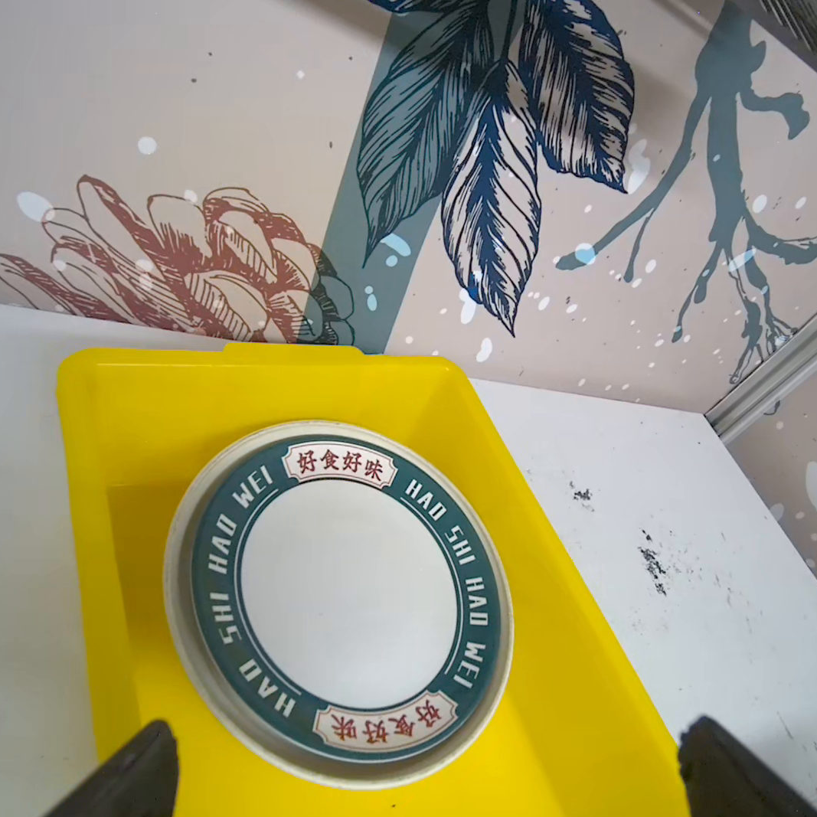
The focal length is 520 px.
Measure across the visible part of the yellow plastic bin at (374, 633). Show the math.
Actual span ≈ 25.0 cm
Endpoints: (87, 645), (607, 625)
Apparent span = sqrt((607 - 87)^2 + (645 - 625)^2) = 520 px
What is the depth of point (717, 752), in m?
0.084
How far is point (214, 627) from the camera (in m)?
0.236
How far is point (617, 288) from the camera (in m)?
0.554
